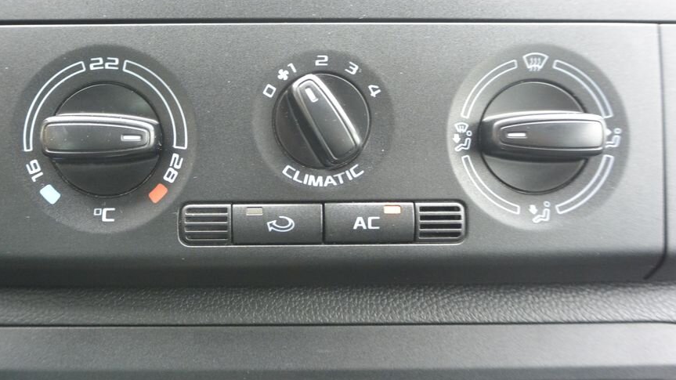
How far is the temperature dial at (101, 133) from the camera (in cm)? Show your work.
Opposite edges: (40, 139), (162, 139)
True size ≈ 3.6 cm
Size in the image = 162 − 40 = 122 px
Focal length ≈ 620 px
Depth = focal length × true size / size in the image = 620 × 3.6 / 122 = 18.3 cm
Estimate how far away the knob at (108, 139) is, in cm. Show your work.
Opposite edges: (39, 139), (162, 139)
True size ≈ 3.6 cm
Size in the image = 162 − 39 = 123 px
Depth = focal length × true size / size in the image = 620 × 3.6 / 123 = 18.1 cm
